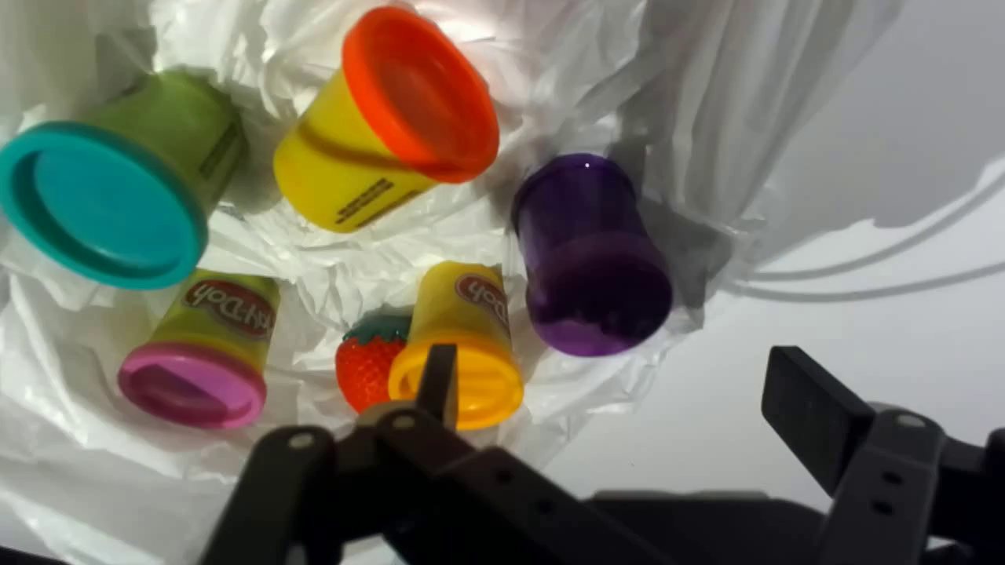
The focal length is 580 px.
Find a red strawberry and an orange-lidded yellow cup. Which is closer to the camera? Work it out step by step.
Red strawberry: pixel (366, 373), depth ≈ 22.8 cm
Orange-lidded yellow cup: pixel (345, 158), depth ≈ 15.4 cm
Comparison: 15.4 < 22.8
Closer to the camera: orange-lidded yellow cup
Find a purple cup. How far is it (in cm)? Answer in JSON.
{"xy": [590, 251], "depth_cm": 16.3}
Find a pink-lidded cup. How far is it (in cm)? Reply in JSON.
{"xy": [193, 384], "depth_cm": 21.1}
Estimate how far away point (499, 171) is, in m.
0.20
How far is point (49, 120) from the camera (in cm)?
14.8
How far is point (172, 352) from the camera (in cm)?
20.0
